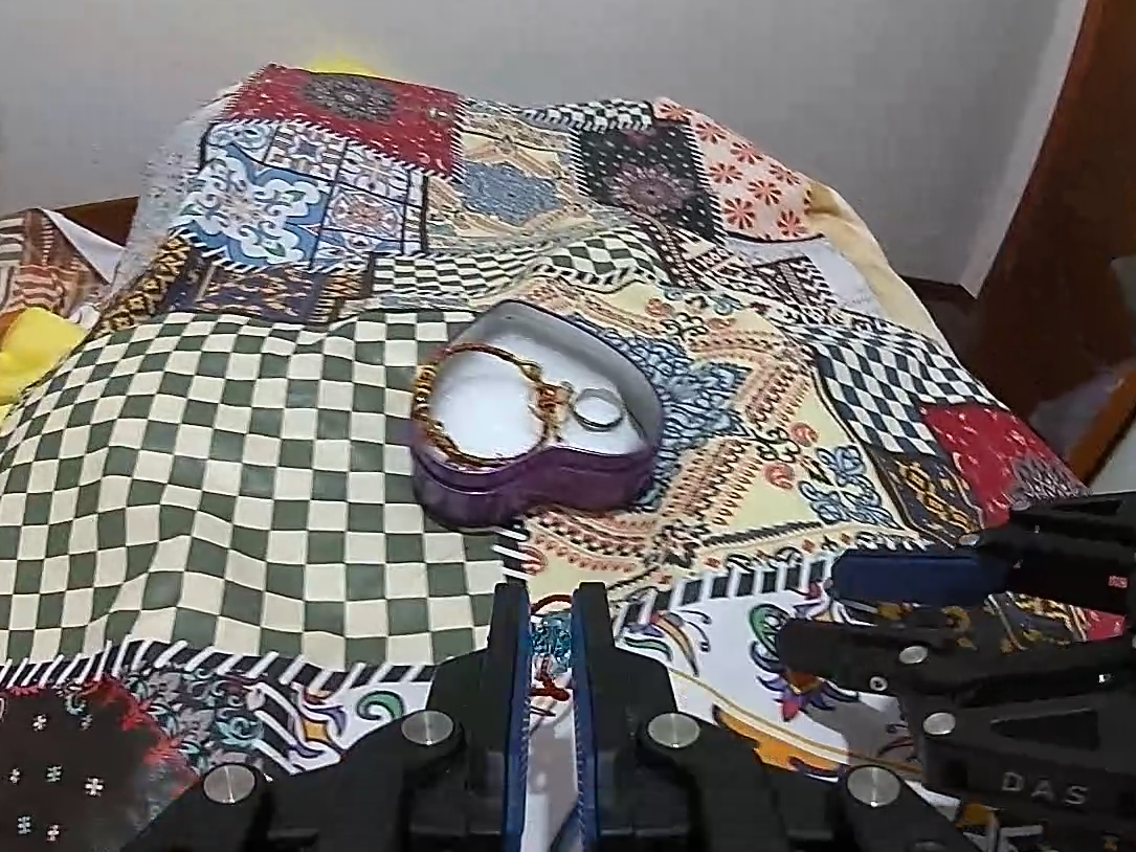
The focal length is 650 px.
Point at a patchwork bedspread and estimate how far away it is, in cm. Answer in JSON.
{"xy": [240, 501], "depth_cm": 22.8}
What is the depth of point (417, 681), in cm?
18.9
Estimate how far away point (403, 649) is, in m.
0.203
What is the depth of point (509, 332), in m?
0.291
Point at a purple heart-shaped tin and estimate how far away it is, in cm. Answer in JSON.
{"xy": [543, 480], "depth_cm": 24.4}
